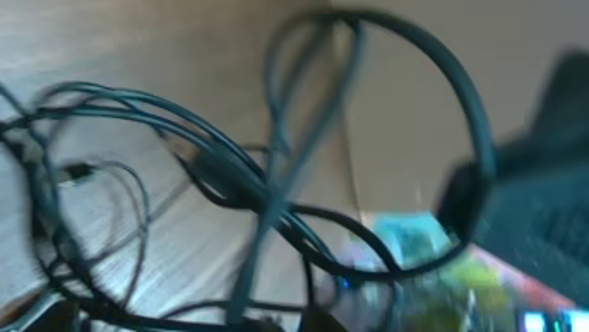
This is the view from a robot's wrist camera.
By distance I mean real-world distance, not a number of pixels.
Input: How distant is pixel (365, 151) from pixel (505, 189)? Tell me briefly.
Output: Estimated: 83.8 cm.
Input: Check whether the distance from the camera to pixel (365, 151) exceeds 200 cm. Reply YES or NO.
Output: NO
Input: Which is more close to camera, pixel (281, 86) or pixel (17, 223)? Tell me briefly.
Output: I'd say pixel (17, 223).
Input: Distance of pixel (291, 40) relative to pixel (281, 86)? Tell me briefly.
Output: Somewhere around 7.7 cm.
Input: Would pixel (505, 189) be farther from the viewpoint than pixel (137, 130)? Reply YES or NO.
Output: NO
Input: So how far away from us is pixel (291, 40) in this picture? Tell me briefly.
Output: I'd say 74.1 cm.
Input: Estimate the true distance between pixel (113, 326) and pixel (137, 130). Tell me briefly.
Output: 15.2 cm or so.
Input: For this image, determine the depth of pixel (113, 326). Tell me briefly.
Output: I'd say 40.6 cm.
